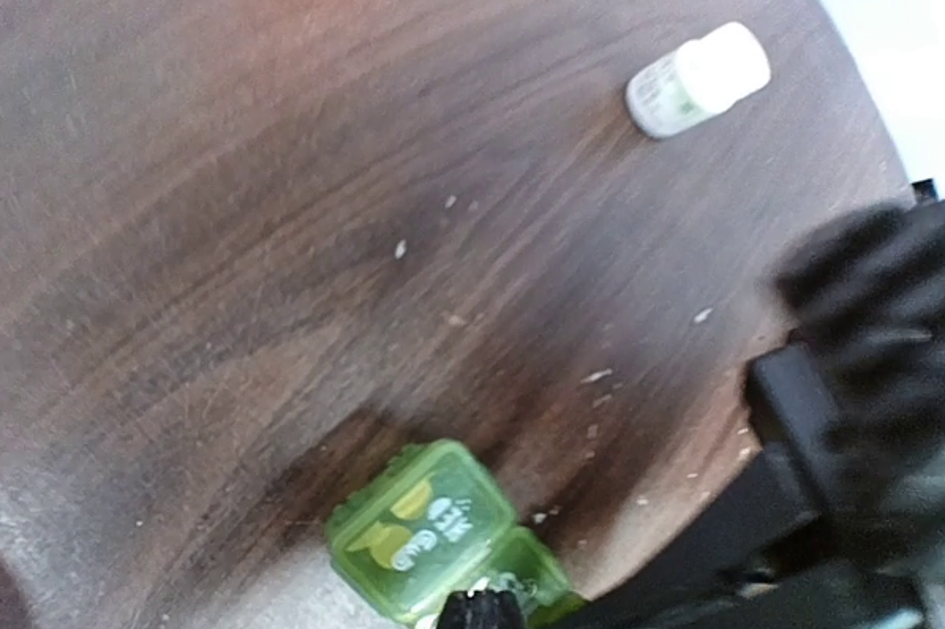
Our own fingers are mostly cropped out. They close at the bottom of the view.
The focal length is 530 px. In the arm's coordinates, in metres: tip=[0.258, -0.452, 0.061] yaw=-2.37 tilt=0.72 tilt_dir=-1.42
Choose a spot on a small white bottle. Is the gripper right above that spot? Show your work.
Small white bottle: at (691, 86)
Spot straight below the gripper: (435, 583)
Gap right in the picture: about 0.090 m
Gap up in the picture: about 0.153 m
Picture right, in the arm's axes = (cos(yaw), sin(yaw)) = (cos(-2.37), sin(-2.37)) = (-0.717, -0.697)
Picture up, in the arm's axes = (-sin(yaw), cos(yaw)) = (0.697, -0.717)
Move = gap right * picture right + gap up * picture up = 0.090 * (-0.717, -0.697) + 0.153 * (0.697, -0.717) = (0.042, -0.172) m
New position = tip + move = (0.258, -0.452) + (0.042, -0.172) = (0.300, -0.624) m
Distance to move = sqrt(0.042^2 + (-0.172)^2) = 0.177 m
Lined up (within 0.02 m)? 0.177 >= 0.02, so no
